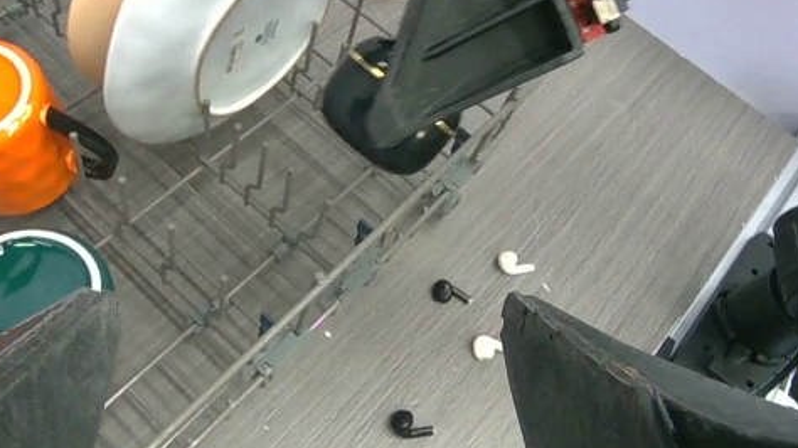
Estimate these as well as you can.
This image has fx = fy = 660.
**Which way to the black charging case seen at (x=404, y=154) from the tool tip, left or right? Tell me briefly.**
From what I can see, right.

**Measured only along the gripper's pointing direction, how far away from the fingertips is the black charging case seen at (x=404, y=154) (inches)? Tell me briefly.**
Close to 4.1in.

